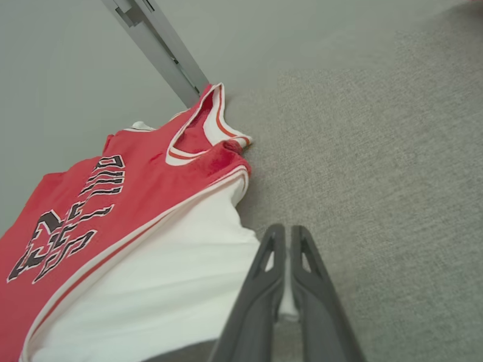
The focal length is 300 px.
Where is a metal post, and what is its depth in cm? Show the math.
Pixel: (155, 45)
Endpoints: (140, 50), (171, 25)
Span in the image = √((171 − 140)² + (50 − 25)²) = 40 px
Real span ≈ 8.1 cm
Distance from the camera = focal length × real span / span in the image = 300 × 8.1 / 40 = 60.8 cm
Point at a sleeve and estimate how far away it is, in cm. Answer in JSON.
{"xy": [162, 294], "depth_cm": 13.9}
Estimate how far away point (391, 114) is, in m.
0.18
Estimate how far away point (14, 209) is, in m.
0.81
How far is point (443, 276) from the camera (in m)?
0.11
